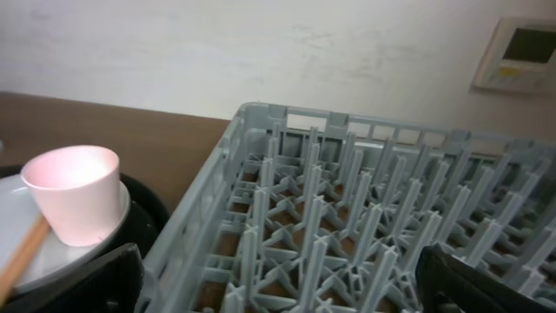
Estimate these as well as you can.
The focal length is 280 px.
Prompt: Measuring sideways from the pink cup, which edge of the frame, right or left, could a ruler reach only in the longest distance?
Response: Right.

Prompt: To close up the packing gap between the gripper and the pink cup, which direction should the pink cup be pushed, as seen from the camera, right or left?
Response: Right.

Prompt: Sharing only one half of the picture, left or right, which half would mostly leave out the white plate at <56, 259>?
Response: Right.

